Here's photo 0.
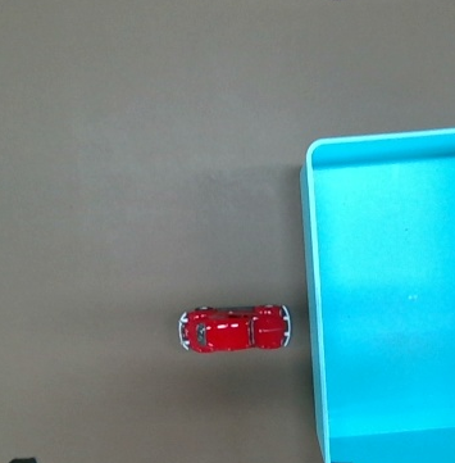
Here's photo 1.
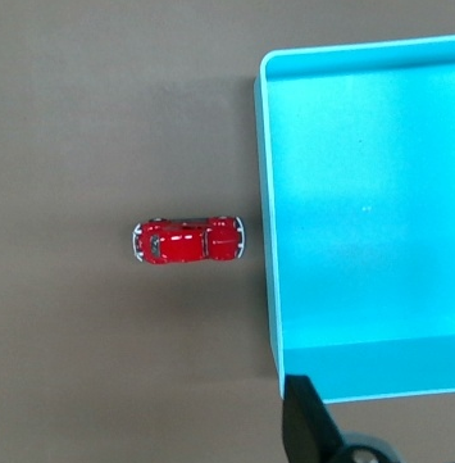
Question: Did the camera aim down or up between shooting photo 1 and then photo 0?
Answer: up

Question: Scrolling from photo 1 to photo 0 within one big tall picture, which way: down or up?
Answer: up

